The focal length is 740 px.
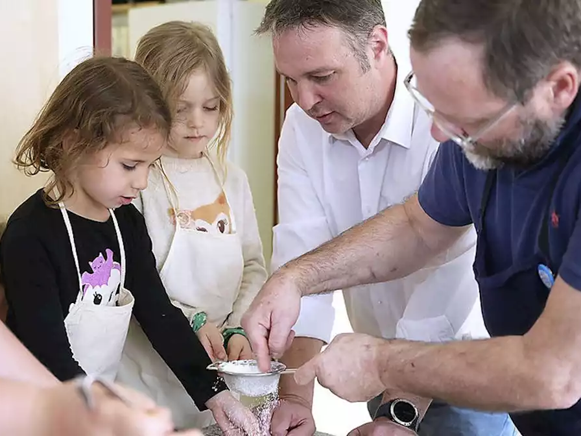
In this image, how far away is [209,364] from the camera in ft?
4.44

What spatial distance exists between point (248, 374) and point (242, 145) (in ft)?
5.68

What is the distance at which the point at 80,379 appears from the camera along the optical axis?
0.62 meters

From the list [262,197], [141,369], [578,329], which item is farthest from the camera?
[262,197]

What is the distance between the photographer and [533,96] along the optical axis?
0.85 m

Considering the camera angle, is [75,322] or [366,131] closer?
[75,322]

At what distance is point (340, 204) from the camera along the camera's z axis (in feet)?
4.90

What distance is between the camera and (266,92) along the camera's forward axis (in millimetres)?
2861

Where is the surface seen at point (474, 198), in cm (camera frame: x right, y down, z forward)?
(28, -3, 111)

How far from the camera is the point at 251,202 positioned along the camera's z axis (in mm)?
1607

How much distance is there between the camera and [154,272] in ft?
4.47

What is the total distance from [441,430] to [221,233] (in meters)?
0.57

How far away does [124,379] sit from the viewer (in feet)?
4.65

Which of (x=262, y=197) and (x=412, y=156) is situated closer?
(x=412, y=156)

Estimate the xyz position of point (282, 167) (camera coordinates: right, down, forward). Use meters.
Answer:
(-0.02, -0.11, 1.56)

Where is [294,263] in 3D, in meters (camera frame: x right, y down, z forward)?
(0.01, 0.08, 1.28)

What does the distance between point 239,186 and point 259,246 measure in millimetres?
139

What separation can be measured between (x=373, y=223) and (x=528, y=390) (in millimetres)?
517

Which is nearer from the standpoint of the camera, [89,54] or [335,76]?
[335,76]

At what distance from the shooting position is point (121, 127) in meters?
1.22

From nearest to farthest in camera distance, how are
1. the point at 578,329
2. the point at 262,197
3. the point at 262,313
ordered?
the point at 578,329 < the point at 262,313 < the point at 262,197

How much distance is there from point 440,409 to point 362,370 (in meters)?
0.46

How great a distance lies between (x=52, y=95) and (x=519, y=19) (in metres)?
0.82
